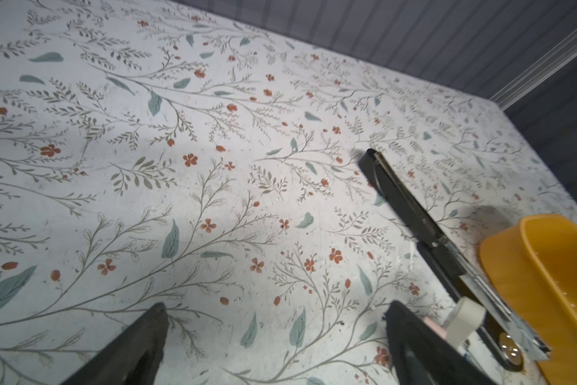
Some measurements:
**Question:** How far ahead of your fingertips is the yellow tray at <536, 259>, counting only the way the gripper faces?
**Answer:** 12.7 cm

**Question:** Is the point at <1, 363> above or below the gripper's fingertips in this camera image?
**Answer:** below

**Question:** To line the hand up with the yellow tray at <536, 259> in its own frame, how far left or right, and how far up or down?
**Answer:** right 29.9 cm / down 9.4 cm

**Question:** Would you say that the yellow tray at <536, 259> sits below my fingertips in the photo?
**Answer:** no

